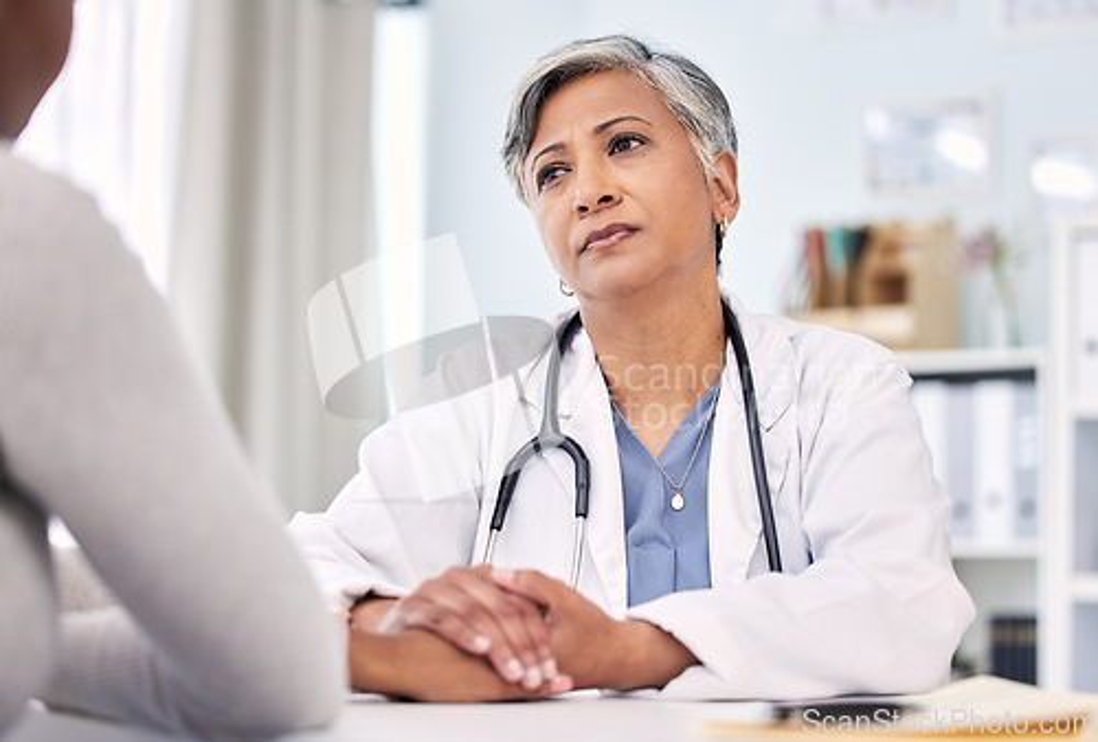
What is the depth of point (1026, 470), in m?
2.85
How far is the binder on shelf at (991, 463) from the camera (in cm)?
287.1
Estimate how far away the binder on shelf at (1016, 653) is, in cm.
292.0
